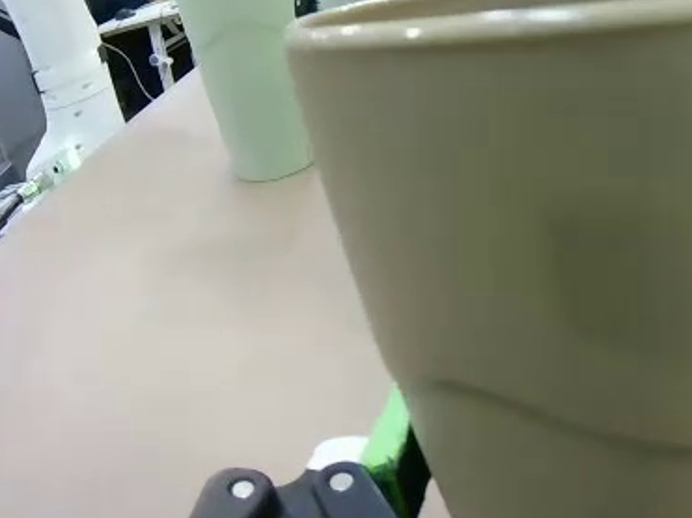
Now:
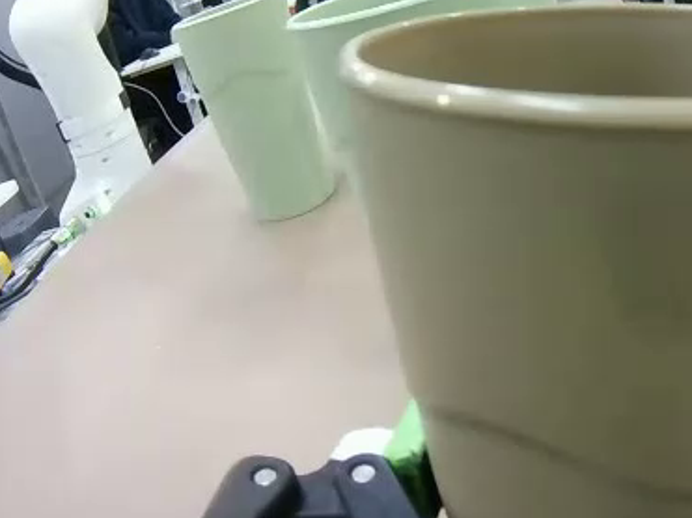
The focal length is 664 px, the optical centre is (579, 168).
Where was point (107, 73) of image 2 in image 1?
[86, 24]
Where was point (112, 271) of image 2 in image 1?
[79, 230]
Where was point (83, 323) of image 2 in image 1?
[45, 282]
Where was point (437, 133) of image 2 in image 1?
moved
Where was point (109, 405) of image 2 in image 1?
[71, 370]
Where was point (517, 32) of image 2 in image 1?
moved
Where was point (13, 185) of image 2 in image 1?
out of view
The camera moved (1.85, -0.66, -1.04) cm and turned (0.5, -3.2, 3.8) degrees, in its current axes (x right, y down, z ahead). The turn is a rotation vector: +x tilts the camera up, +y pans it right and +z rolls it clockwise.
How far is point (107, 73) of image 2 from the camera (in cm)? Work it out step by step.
Match in image 1: (86, 24)
Lens distortion: too large to triangulate
Depth ≈ 75.6 cm
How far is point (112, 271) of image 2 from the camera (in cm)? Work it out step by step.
Match in image 1: (79, 230)
Lens distortion: too large to triangulate
Depth ≈ 42.9 cm
